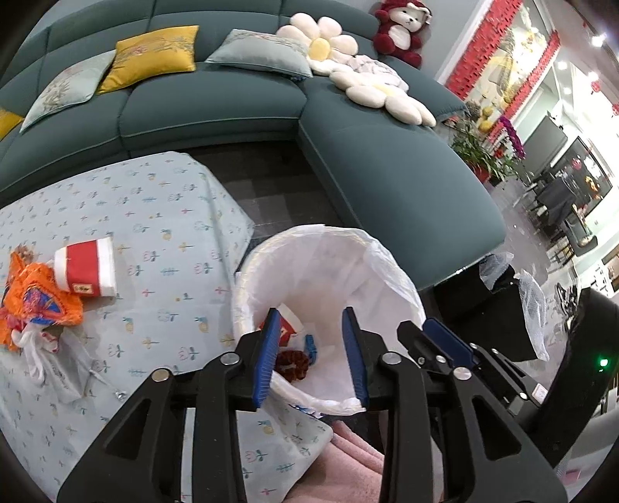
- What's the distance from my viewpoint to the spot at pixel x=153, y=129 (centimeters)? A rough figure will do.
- 59 centimeters
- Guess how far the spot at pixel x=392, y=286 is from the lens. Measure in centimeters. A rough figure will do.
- 34 centimeters
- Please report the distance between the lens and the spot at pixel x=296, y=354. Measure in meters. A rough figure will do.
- 0.44 meters
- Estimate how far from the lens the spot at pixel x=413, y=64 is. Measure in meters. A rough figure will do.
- 1.19 meters
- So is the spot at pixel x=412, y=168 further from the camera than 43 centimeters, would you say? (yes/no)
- yes
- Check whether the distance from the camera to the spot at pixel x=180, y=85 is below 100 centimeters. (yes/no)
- yes
